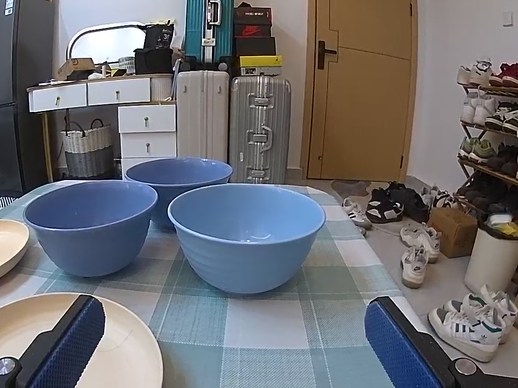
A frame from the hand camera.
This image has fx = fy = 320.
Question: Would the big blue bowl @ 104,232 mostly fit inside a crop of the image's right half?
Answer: No.

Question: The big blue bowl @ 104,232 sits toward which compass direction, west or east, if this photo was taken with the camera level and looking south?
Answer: East.

